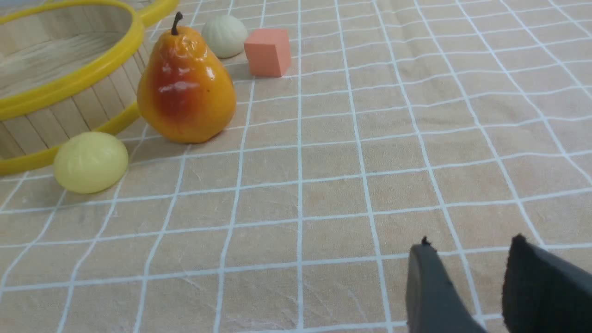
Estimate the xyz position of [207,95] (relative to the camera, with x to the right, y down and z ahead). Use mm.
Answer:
(-76, -62, 328)

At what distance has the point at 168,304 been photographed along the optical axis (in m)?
0.253

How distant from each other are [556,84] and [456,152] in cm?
12.7

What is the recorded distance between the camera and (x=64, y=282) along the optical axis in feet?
0.907

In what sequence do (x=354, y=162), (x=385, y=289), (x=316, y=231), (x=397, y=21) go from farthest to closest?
(x=397, y=21)
(x=354, y=162)
(x=316, y=231)
(x=385, y=289)

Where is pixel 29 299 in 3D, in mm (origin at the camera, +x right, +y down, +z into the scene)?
(-177, 81, 270)

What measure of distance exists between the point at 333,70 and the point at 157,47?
0.584 feet

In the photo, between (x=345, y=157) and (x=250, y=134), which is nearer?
(x=345, y=157)

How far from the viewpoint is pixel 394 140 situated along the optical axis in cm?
33.5

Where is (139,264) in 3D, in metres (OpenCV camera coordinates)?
(-0.109, 0.060, 0.279)

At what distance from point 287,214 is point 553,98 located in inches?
9.45

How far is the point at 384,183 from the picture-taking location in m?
0.302

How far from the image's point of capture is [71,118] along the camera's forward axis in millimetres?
361

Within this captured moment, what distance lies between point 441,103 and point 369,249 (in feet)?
0.550

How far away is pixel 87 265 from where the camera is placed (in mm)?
284

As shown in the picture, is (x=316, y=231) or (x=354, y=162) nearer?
(x=316, y=231)

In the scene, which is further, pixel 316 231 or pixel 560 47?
pixel 560 47

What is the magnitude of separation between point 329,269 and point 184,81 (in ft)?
0.581

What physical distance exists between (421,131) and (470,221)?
97mm

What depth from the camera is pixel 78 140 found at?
330 millimetres

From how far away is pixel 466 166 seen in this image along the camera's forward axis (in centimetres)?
30.2

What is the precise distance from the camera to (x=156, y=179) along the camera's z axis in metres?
0.340

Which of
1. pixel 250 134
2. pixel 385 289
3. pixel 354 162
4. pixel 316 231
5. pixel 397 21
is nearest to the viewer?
pixel 385 289
